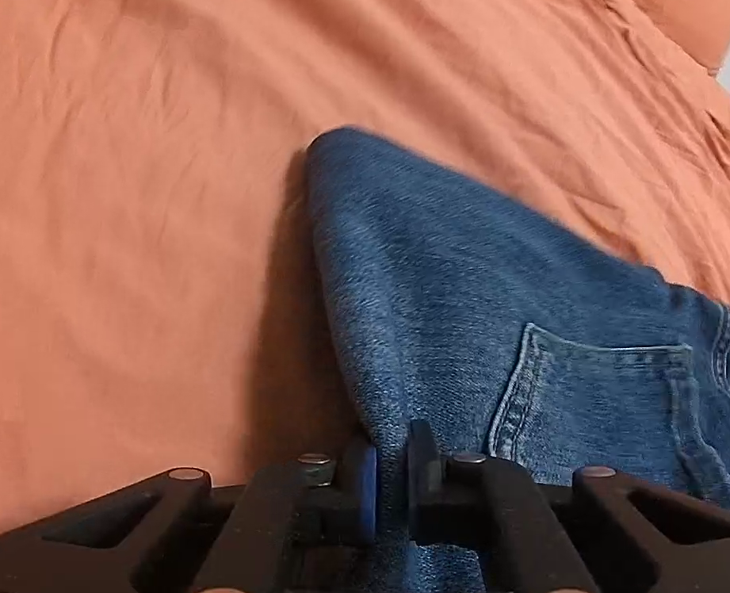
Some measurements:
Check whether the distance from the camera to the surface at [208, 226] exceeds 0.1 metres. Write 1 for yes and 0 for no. 1
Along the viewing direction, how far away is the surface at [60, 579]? It's 0.061 metres away.
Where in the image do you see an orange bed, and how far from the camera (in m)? [38, 79], 0.176 metres
